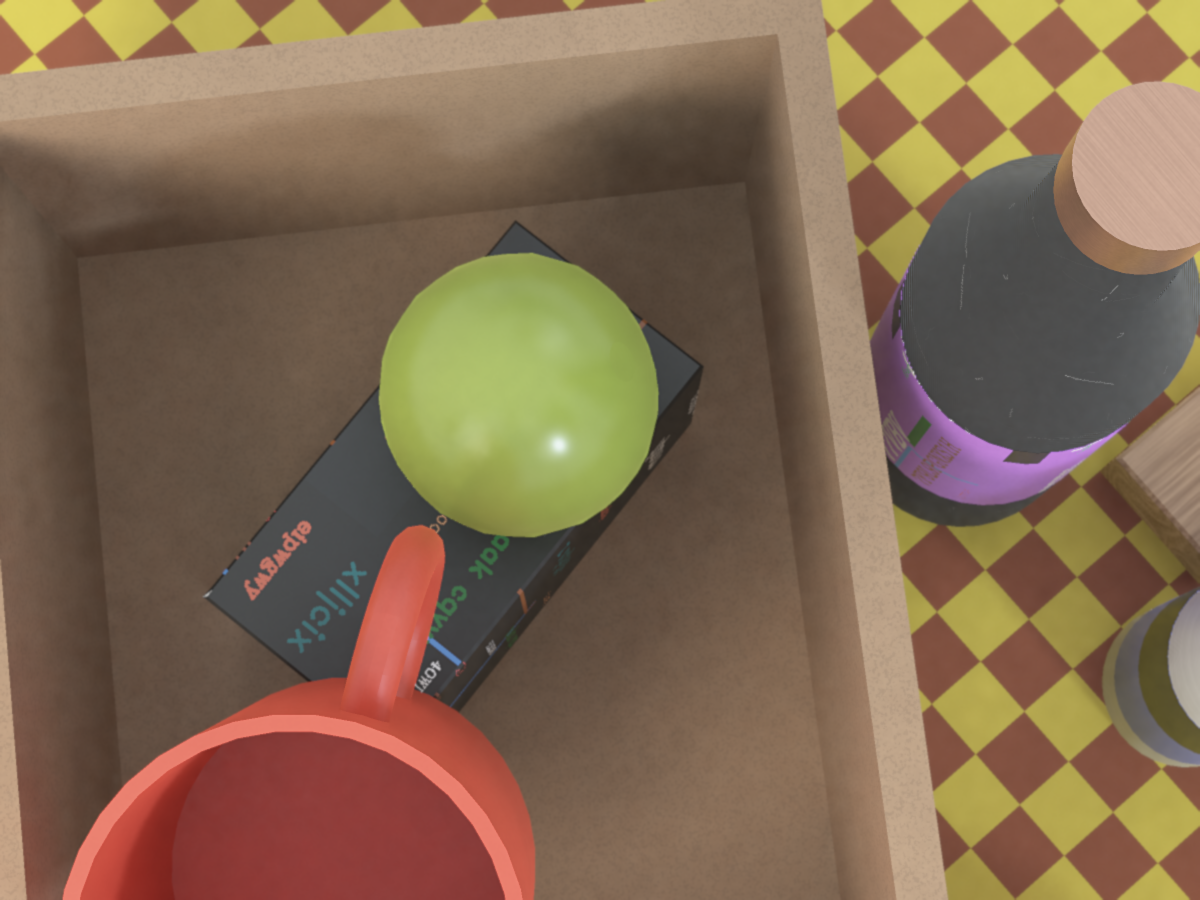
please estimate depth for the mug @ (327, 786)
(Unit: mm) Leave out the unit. 549
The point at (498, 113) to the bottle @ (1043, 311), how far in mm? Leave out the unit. 157
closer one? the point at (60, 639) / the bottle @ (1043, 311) bottle @ (1043, 311)
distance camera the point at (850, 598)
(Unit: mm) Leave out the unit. 525
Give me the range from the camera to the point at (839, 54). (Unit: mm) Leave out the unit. 663
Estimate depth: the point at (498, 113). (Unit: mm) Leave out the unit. 570
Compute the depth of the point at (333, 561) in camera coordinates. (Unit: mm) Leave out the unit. 560
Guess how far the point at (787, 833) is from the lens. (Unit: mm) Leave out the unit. 624
